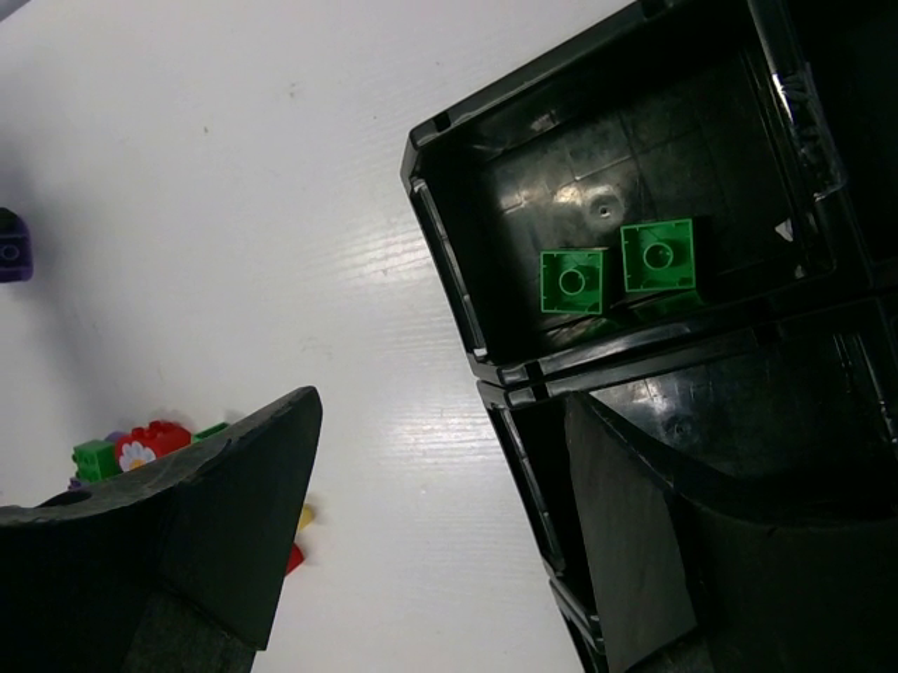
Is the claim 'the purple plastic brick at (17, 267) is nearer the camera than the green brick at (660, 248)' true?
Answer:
no
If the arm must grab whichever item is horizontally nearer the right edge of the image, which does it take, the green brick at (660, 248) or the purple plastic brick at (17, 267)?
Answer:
the green brick
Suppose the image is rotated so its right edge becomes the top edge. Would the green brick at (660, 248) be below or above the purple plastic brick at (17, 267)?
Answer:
above
